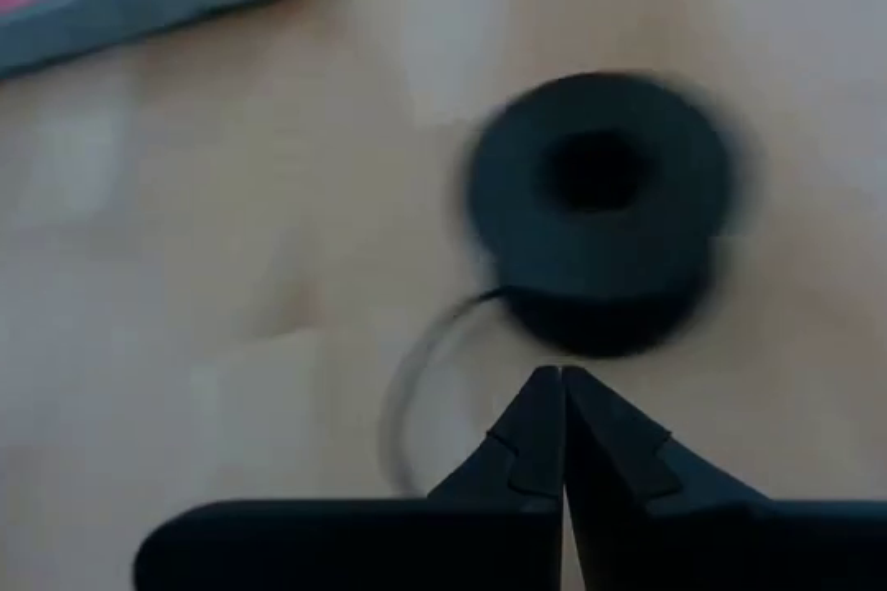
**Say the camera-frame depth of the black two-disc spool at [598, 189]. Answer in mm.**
I'd say 146mm.

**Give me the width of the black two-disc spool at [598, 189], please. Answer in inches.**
It's about 2.4in across.

